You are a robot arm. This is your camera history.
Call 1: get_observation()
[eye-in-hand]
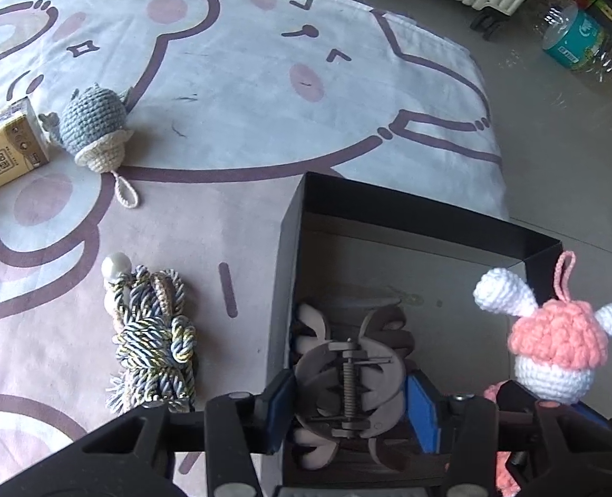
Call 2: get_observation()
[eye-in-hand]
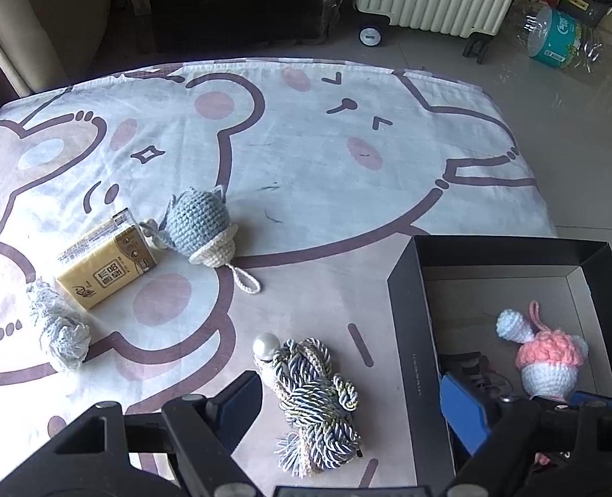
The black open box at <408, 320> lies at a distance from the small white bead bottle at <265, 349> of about 10.0 cm.
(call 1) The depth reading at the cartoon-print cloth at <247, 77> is 32.0 cm.
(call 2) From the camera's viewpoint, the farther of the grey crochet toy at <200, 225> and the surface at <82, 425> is the grey crochet toy at <200, 225>.
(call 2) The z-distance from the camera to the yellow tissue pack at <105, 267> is 27.1 cm.
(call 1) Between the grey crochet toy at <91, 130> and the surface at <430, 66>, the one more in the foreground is the grey crochet toy at <91, 130>.
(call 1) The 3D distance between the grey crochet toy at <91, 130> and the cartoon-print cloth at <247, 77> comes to 14.7 cm.
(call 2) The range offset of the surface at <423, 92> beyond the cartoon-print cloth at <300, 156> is 6.8 cm.
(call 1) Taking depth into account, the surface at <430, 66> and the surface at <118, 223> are 34.6 cm apart.
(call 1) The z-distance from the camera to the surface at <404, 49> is 38.5 cm.
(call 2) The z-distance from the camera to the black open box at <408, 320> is 26.5 cm.
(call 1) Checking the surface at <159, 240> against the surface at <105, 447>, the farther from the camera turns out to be the surface at <159, 240>.
